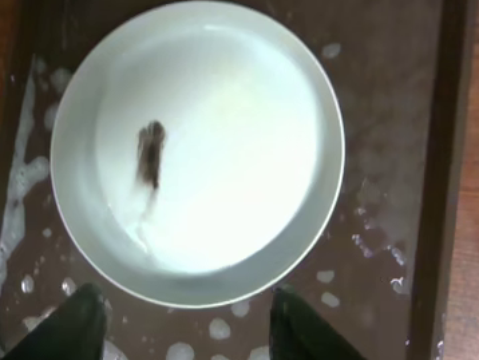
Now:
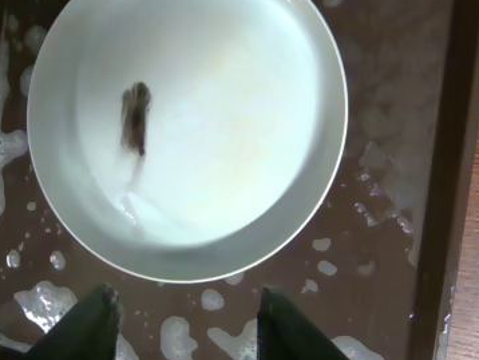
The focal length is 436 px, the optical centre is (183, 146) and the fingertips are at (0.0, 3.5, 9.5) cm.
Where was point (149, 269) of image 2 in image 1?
[158, 294]
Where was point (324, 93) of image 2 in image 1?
[323, 134]
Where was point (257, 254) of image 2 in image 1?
[262, 281]
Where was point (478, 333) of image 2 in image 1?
out of view
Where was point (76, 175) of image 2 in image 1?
[94, 205]
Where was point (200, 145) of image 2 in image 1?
[209, 180]
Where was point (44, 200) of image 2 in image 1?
[62, 226]
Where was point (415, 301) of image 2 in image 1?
[410, 328]
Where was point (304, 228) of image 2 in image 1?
[305, 256]
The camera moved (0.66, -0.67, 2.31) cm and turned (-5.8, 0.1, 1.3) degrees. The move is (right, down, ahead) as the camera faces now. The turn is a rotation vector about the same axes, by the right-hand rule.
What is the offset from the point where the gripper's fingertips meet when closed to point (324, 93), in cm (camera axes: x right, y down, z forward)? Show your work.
Same point in image 1: (323, 134)
Lens distortion: small
With the camera's turn undone = (323, 134) rotated by (5.8, -0.1, -1.3) degrees = (323, 86)
Disparity in y = 86 - 93 = -7 px, too small to triangulate
Depth ≈ 23.4 cm
Right of the camera = (x - centre x) × depth / focal length = (324 - 183) × 23.4 / 436 = 7.6 cm
Down from the camera = (y - centre y) × depth / focal length = (93 - 146) × 23.4 / 436 = -2.8 cm
Offset = (right, down, depth) - fingertips = (7.6, -2.8, 23.4) - (0.0, 3.5, 9.5) = (7.6, -6.3, 13.9) cm
Between the fingers? no
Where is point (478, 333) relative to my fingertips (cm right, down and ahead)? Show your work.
Same point in image 1: out of view, so can't triangulate
Depth ≈ 21.2 cm
Right of the camera ≈ 14.5 cm
Down from the camera ≈ 9.2 cm
Offset = (right, down, depth) - fingertips = (14.5, 9.2, 21.2) - (0.0, 3.5, 9.5) = (14.5, 5.7, 11.7) cm
Between the fingers? no
